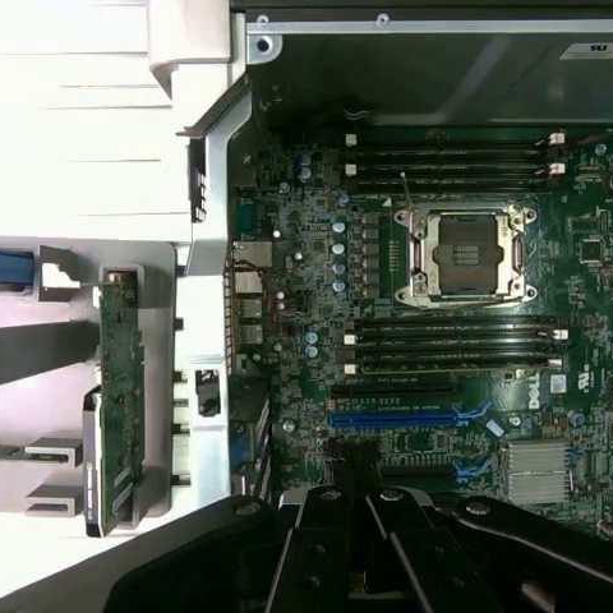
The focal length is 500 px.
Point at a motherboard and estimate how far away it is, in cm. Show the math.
Position in the image: (446, 287)
Opposite edges: (445, 129), (445, 498)
Apparent size = 498 - 129 = 369 px
Physical size ≈ 26.6 cm
Distance = focal length * physical size / apparent size = 500 * 26.6 / 369 = 36.0 cm
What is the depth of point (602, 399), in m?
0.37
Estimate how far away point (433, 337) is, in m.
0.36
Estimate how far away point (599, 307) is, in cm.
36.4
